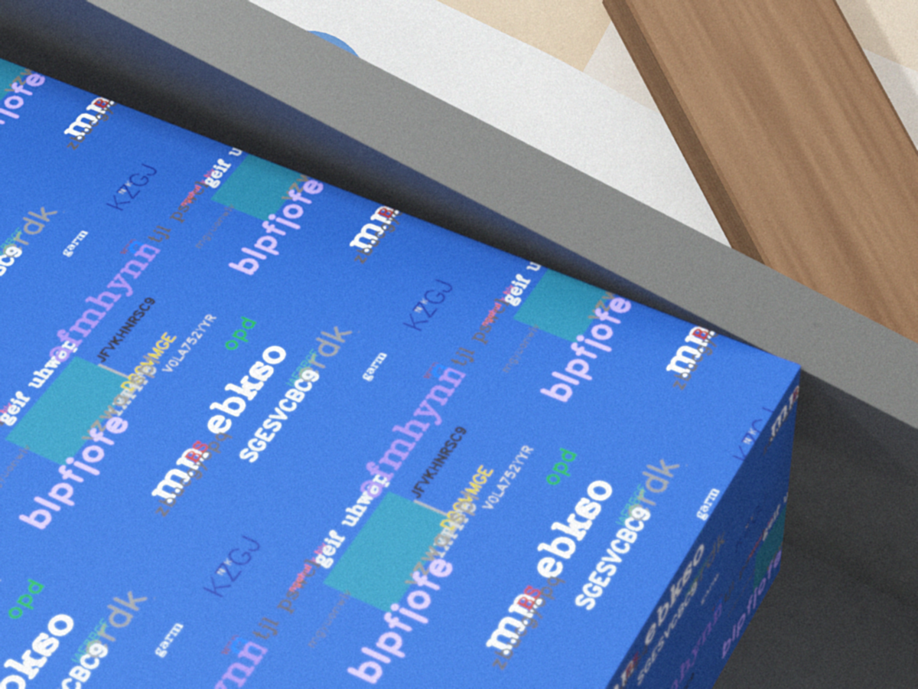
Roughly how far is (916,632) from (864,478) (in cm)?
11.7

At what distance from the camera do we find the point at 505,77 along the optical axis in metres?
0.535

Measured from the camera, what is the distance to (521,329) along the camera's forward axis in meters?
0.356

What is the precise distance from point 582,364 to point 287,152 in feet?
0.228

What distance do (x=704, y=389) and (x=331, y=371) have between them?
55mm

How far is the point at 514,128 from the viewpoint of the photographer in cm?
53.3

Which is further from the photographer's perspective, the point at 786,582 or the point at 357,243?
the point at 786,582

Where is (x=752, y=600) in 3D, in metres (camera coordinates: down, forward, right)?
(0.040, 0.377, 0.046)

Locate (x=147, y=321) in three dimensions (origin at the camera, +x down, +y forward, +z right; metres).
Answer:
(-0.004, 0.360, -0.047)

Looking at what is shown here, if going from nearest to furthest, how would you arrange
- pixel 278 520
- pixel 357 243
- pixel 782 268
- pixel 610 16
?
pixel 278 520 → pixel 357 243 → pixel 782 268 → pixel 610 16

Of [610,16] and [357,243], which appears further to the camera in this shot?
[610,16]

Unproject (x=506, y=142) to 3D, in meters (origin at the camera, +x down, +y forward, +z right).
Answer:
(-0.030, 0.355, 0.007)

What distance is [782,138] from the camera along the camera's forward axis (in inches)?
19.96

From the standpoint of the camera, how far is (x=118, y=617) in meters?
0.325

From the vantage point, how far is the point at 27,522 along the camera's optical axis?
336 millimetres

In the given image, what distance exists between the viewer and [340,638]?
0.321 m

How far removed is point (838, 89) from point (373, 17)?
0.106 m

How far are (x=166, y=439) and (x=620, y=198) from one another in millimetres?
76

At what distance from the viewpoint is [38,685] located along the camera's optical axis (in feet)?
1.044

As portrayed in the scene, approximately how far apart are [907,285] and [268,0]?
0.512 ft

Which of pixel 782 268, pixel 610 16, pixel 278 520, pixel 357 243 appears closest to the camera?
pixel 278 520

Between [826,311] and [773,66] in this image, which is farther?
[773,66]

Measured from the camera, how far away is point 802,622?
1.673 feet
